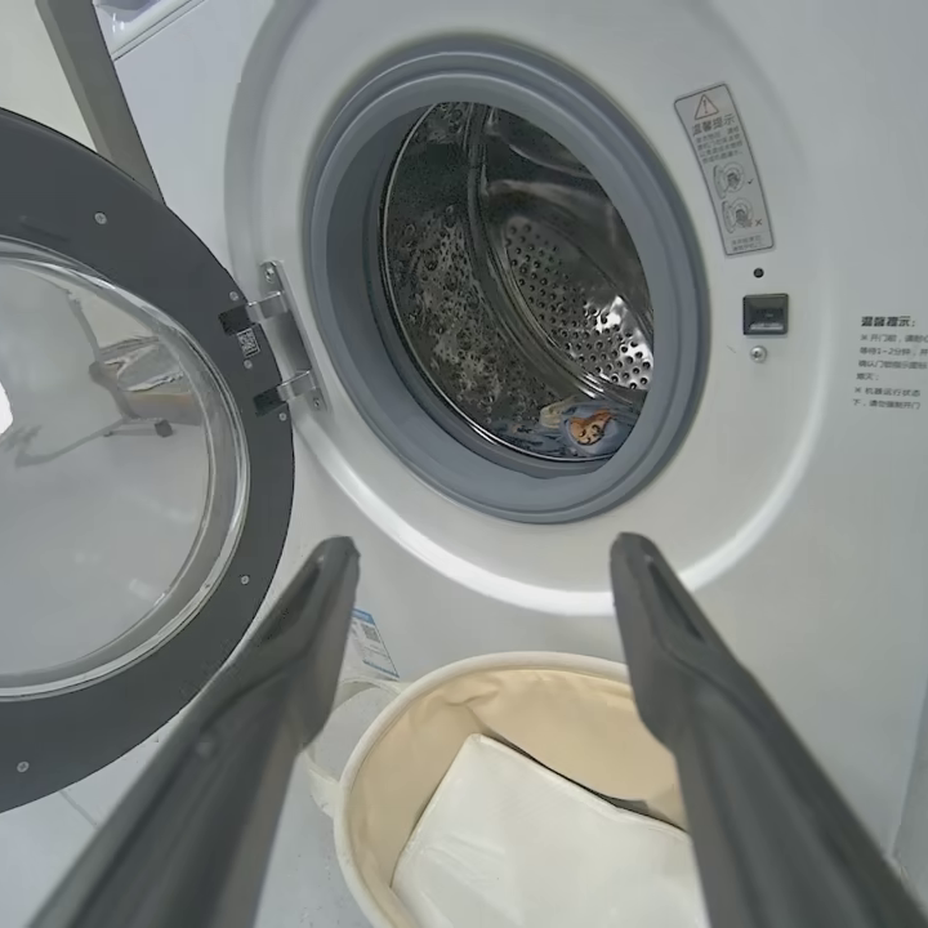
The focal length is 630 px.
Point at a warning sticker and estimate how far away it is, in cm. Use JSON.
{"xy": [709, 114], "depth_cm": 31.5}
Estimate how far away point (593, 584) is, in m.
0.529
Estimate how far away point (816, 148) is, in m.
0.282
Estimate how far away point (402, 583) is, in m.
0.673
